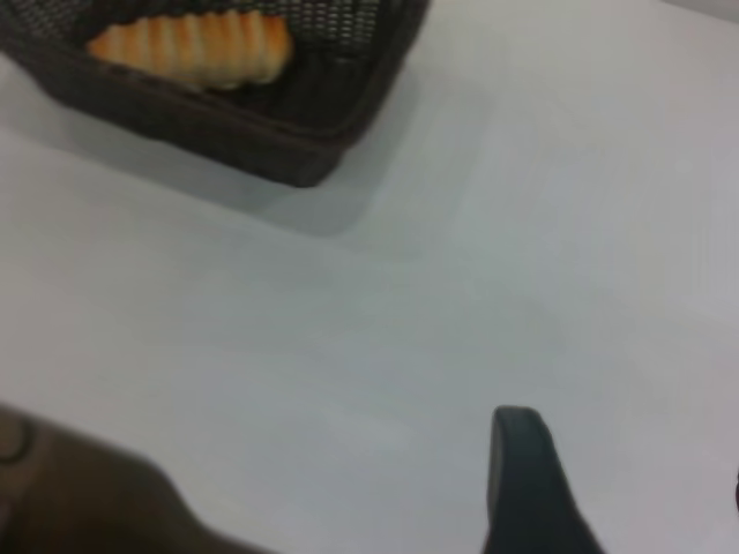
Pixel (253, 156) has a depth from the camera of 49 centimetres.
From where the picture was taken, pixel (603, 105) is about 61 centimetres away.
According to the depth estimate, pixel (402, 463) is 44 centimetres from the camera.
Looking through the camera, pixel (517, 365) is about 48 centimetres away.
